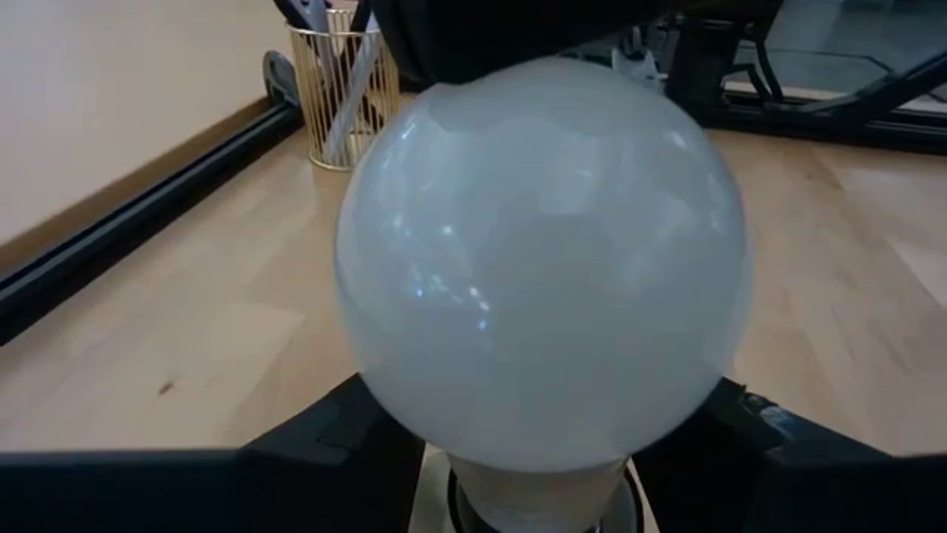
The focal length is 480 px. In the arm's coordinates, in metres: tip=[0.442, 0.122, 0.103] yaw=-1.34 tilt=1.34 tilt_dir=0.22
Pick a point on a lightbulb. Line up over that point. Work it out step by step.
Lightbulb: at (540, 252)
Spot straight below the gripper: below the image
Gap right in the image ≈ -0.005 m
Gap up in the image ≈ -0.037 m, after correcting for the viewing angle (in raw pixels, the point is above the landing spot)
Image right, in the arm's axes = (cos(yaw), sin(yaw)) = (cos(-1.34), sin(-1.34)) = (0.229, -0.973)
Image up, in the arm's axes = (-sin(yaw), cos(yaw)) = (0.973, 0.229)
Move = gap right × image right + gap up × image up = -0.005 × (0.229, -0.973) + (-0.037) × (0.973, 0.229) = (-0.037, -0.004) m
Goal = tip + move = (0.442, 0.122) + (-0.037, -0.004) = (0.405, 0.118) m
Length of the move = √((-0.037)² + (-0.004)²) = 0.037 m
Already lined up (within 0.02 m)? 0.037 ≥ 0.02, so no
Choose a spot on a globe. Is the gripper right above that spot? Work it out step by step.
Globe: at (543, 282)
Spot straight below the gripper: below the image
Gap right in the image ≈ -0.004 m
Gap up in the image ≈ -0.039 m, after correcting for the viewing angle (in raw pixels, the point is above the landing spot)
Image right, in the arm's axes = (cos(yaw), sin(yaw)) = (cos(-1.34), sin(-1.34)) = (0.229, -0.973)
Image up, in the arm's axes = (-sin(yaw), cos(yaw)) = (0.973, 0.229)
Move = gap right × image right + gap up × image up = -0.004 × (0.229, -0.973) + (-0.039) × (0.973, 0.229) = (-0.039, -0.005) m
Goal = tip + move = (0.442, 0.122) + (-0.039, -0.005) = (0.403, 0.117) m
Length of the move = √((-0.039)² + (-0.005)²) = 0.039 m
Lined up (within 0.02 m)? 0.039 ≥ 0.02, so no
